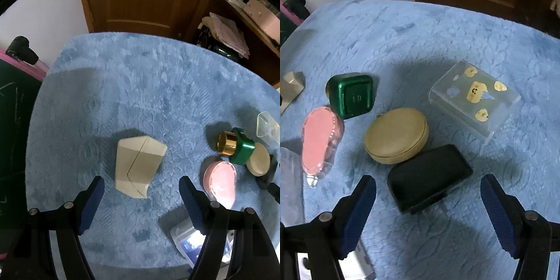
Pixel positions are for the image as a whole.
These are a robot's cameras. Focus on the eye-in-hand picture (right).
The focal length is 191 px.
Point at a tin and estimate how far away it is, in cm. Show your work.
Position in the image: (397, 135)
Opposite edges: (366, 150), (427, 121)
Span in pixels = √((427 − 366)² + (150 − 121)²) = 68 px
Physical span ≈ 5.5 cm
Distance = focal length × physical span ÷ span in pixels = 191 × 5.5 ÷ 68 = 15.4 cm
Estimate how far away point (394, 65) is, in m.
0.20
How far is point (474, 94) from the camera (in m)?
0.14
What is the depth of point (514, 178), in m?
0.14
